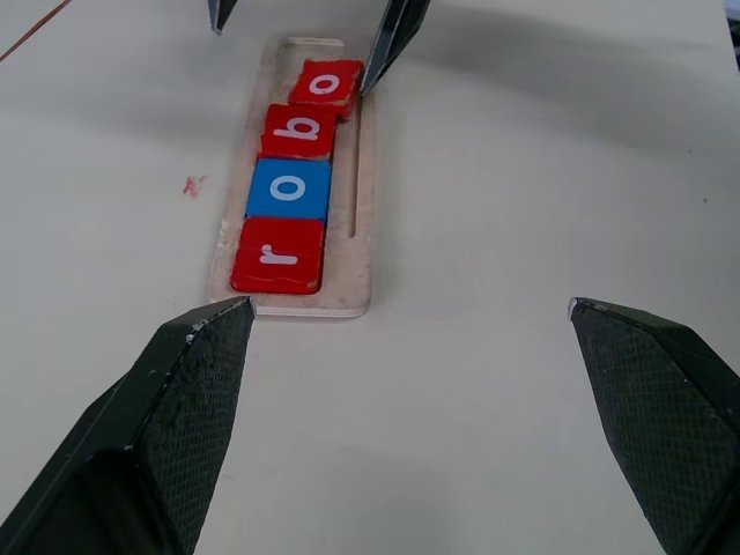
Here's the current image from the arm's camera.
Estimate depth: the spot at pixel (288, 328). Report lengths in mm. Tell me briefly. The camera is separated from the spot at pixel (288, 328) by 164mm.
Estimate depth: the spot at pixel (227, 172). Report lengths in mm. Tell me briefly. The camera is separated from the spot at pixel (227, 172) by 200mm.
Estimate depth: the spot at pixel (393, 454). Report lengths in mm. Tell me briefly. The camera is separated from the spot at pixel (393, 454) by 142mm.
